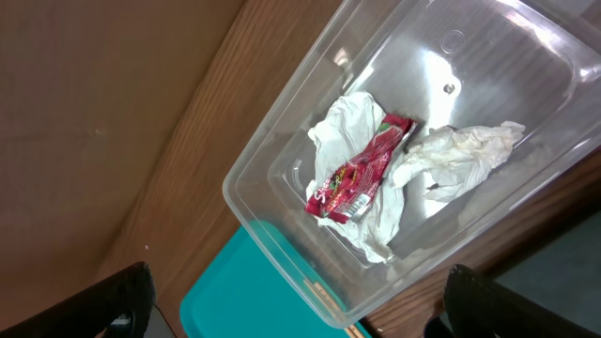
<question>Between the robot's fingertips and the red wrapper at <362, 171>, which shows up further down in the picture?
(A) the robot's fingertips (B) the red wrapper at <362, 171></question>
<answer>A</answer>
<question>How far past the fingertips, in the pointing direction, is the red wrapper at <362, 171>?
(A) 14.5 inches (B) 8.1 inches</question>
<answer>B</answer>
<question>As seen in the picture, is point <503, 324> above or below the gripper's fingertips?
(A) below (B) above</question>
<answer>A</answer>
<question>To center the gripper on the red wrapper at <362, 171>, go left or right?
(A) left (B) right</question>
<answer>B</answer>
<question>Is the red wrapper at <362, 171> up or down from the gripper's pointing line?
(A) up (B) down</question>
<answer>B</answer>
